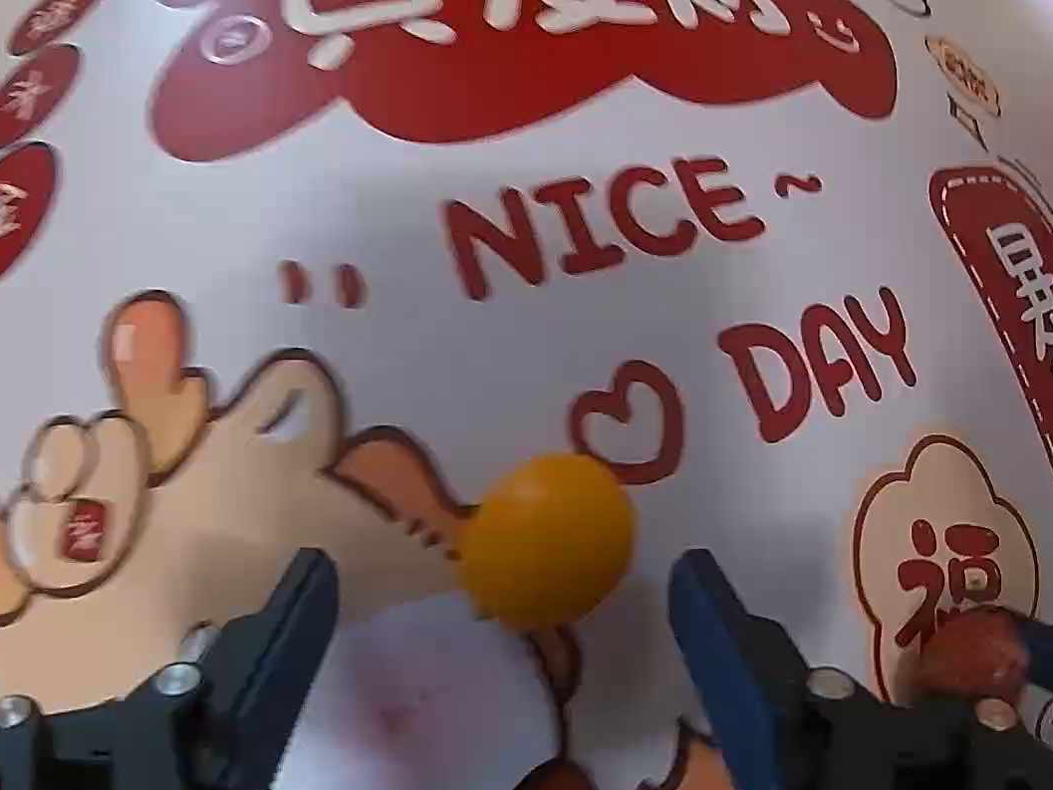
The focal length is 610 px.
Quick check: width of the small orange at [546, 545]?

3.6 centimeters or so.

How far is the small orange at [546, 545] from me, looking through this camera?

The depth is 10.8 centimeters.

